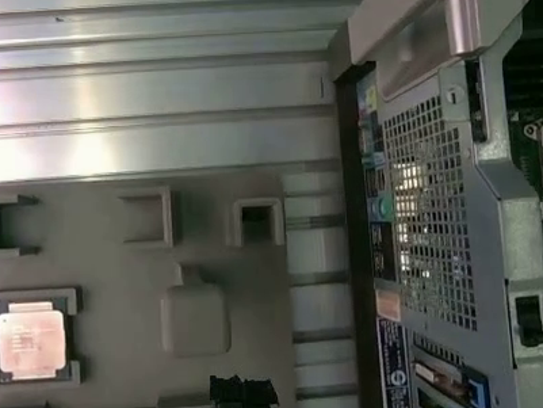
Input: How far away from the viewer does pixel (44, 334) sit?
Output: 33.3 centimetres.
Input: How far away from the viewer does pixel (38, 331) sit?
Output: 33.2 centimetres.
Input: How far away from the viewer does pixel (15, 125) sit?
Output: 35.3 centimetres.
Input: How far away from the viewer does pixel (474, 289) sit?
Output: 24.8 centimetres.
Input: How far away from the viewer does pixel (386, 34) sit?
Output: 28.5 centimetres.
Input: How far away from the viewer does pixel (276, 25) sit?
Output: 38.5 centimetres.
